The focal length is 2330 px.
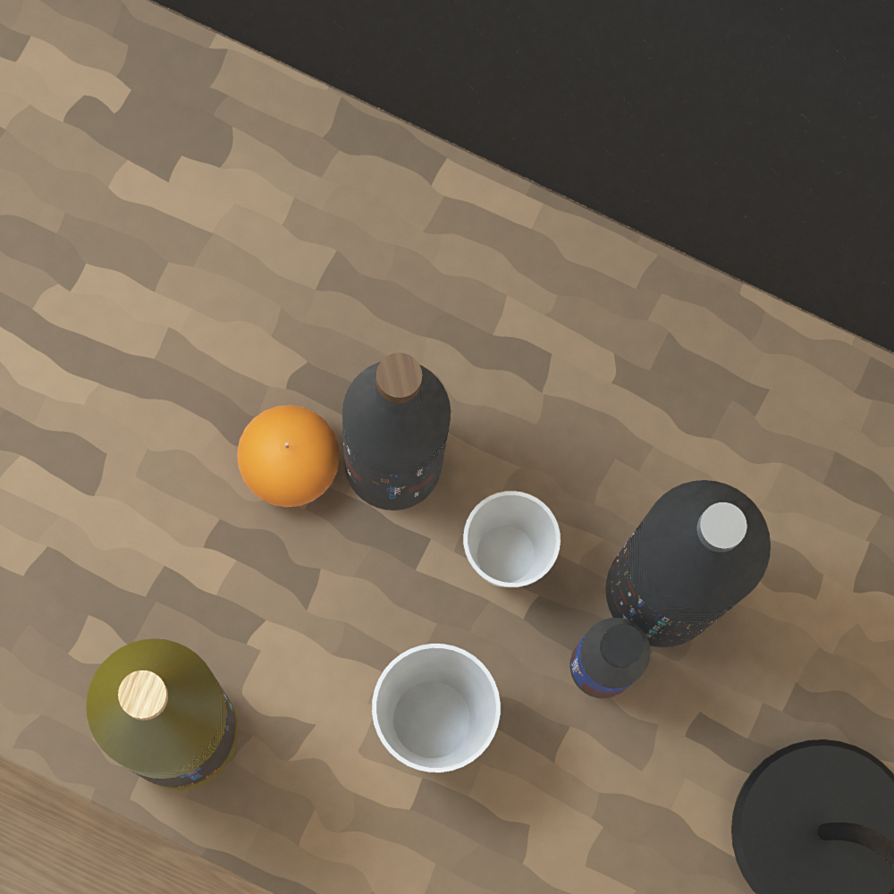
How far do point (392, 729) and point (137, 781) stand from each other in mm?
197

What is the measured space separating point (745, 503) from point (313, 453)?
35.2 cm

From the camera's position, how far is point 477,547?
1794 mm

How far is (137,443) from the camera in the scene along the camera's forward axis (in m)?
1.805

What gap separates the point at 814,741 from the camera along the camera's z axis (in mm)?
1764

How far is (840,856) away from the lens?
1744 millimetres

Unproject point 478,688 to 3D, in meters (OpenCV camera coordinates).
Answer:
(0.023, 0.178, 1.709)

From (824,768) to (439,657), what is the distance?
0.310 metres

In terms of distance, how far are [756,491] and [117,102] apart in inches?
23.38

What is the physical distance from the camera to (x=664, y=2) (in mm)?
1926

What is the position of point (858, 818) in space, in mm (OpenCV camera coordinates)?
(310, 280, 1750)

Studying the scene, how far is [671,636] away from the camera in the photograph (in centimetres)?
171.6

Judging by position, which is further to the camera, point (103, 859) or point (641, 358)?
point (103, 859)

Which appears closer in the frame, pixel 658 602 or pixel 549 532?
pixel 658 602

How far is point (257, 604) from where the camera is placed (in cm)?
178.4

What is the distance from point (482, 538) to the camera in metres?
1.796
